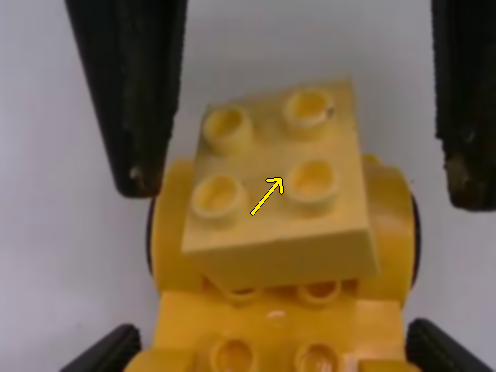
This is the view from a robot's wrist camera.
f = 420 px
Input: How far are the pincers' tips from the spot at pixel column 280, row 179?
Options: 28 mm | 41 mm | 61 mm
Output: 41 mm
